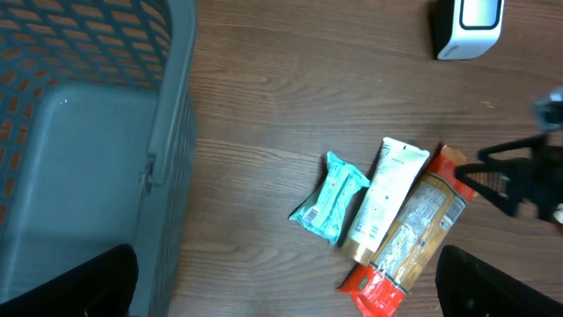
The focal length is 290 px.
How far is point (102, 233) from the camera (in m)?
0.429
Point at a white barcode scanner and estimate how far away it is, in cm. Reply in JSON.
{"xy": [468, 18], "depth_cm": 46.9}
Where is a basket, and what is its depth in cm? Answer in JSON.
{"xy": [98, 117], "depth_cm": 45.1}
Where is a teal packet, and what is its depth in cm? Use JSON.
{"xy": [319, 214], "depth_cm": 44.3}
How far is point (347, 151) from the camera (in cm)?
49.0
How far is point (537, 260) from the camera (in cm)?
49.7
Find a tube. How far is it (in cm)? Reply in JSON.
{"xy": [403, 158], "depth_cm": 46.3}
